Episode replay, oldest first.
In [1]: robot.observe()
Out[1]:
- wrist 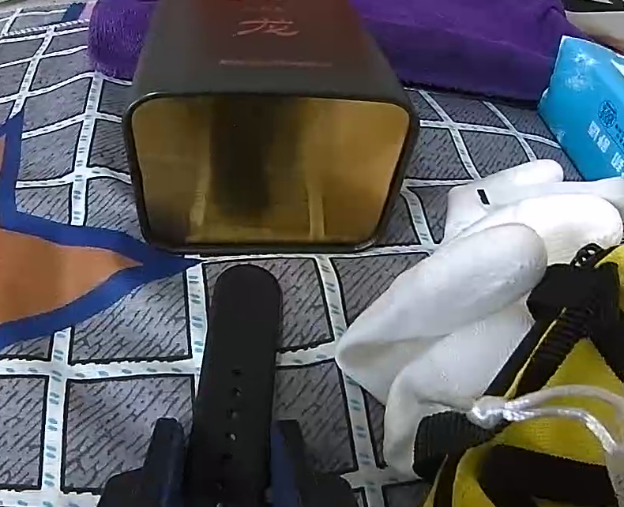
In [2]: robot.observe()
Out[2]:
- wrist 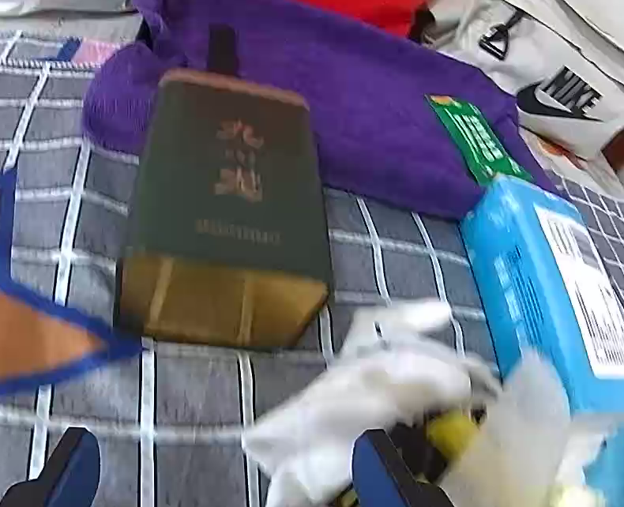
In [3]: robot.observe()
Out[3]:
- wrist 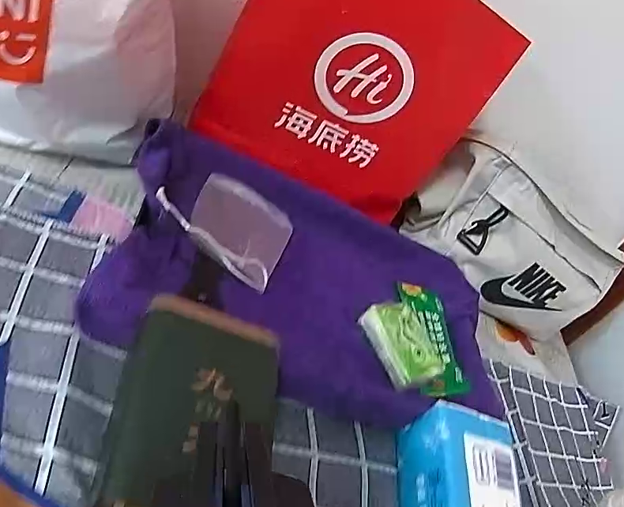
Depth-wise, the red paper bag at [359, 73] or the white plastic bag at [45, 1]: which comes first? The white plastic bag
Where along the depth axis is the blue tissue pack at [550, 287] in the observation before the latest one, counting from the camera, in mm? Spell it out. Two hundred forty-six millimetres
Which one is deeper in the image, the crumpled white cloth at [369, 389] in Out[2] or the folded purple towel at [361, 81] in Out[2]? The folded purple towel
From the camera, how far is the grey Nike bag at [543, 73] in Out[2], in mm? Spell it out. Four hundred sixty millimetres
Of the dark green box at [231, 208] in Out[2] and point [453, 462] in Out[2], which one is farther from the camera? The dark green box at [231, 208] in Out[2]
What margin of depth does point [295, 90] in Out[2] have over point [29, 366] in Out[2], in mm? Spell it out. One hundred eighty-four millimetres
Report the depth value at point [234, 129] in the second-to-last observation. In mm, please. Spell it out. Two hundred six millimetres
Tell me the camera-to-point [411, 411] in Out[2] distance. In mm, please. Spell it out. One hundred sixty-two millimetres
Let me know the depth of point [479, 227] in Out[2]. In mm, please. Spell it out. Three hundred eleven millimetres
